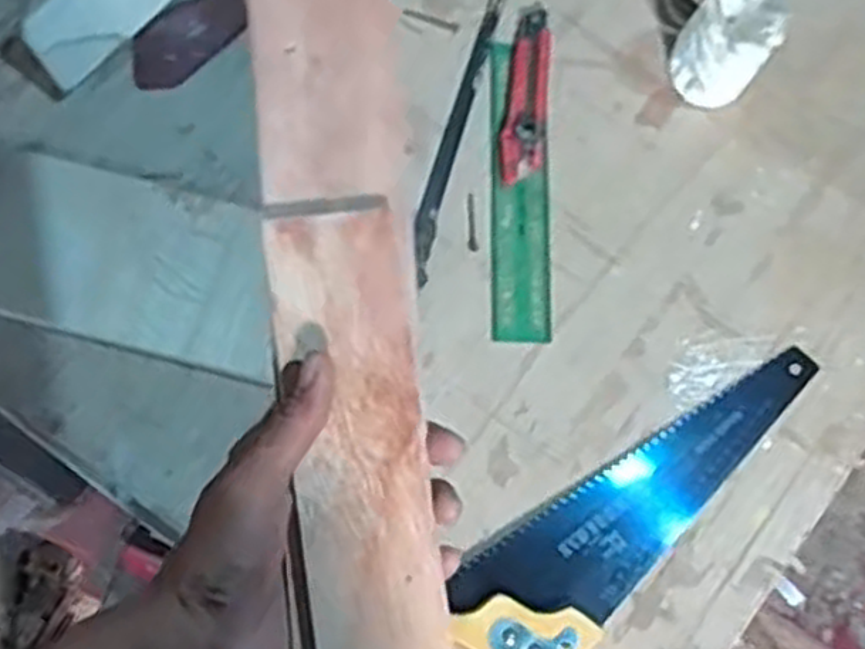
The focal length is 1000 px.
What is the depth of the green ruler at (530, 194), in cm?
79.3
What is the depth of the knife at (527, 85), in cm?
80.3
